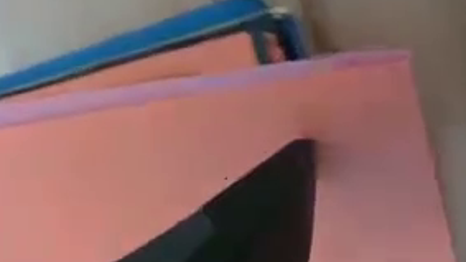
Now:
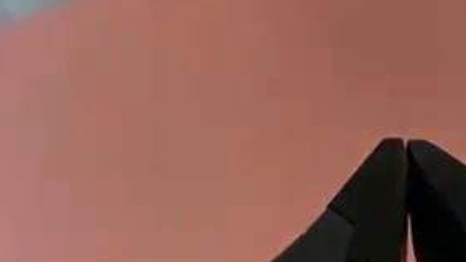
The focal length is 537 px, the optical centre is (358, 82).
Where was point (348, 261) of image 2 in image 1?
on the gripper
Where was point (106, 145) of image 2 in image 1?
out of view
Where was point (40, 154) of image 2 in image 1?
out of view
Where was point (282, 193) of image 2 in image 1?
out of view
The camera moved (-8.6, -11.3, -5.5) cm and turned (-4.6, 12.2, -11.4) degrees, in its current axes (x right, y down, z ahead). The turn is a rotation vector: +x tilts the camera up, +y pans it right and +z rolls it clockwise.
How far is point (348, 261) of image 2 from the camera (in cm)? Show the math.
In image 1: it moves with the camera, so can't triangulate
Depth: about 6.1 cm
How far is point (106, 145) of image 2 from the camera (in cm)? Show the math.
In image 1: out of view, so can't triangulate
Depth: about 13.5 cm
